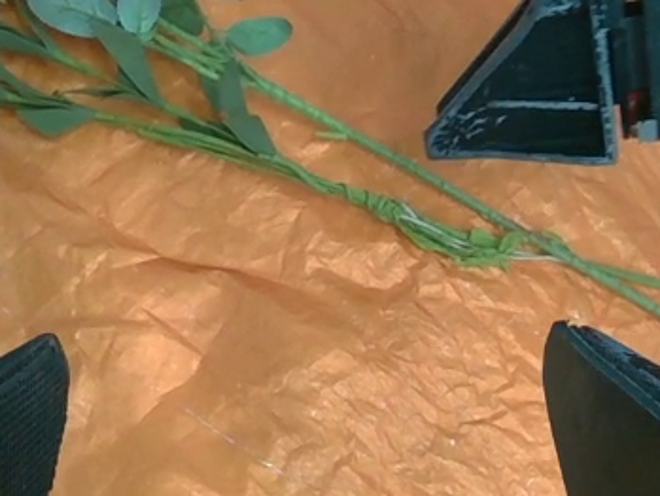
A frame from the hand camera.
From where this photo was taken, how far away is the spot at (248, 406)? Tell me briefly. Roughly 348mm.
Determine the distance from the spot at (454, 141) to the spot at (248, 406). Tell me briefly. My estimate is 143mm.
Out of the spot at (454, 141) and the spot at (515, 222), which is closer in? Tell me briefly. Closer: the spot at (454, 141)
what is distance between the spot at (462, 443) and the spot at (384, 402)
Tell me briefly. The distance is about 40mm.
